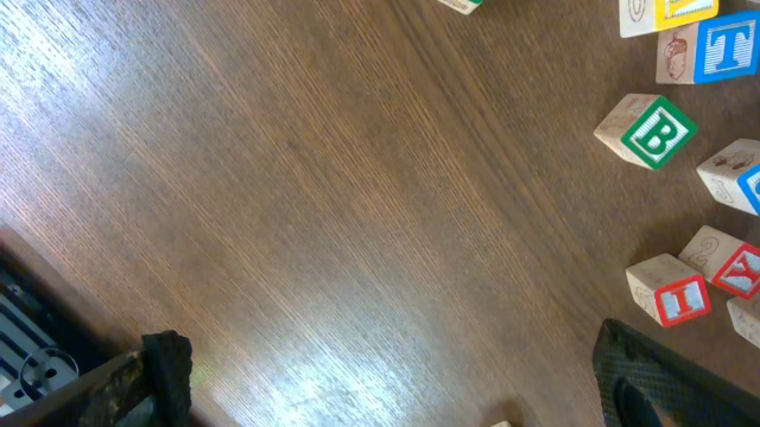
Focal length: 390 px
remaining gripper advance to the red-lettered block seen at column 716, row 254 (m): 0.135
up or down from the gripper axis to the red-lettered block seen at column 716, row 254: down
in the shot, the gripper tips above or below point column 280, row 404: above
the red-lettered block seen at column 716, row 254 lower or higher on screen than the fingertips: higher
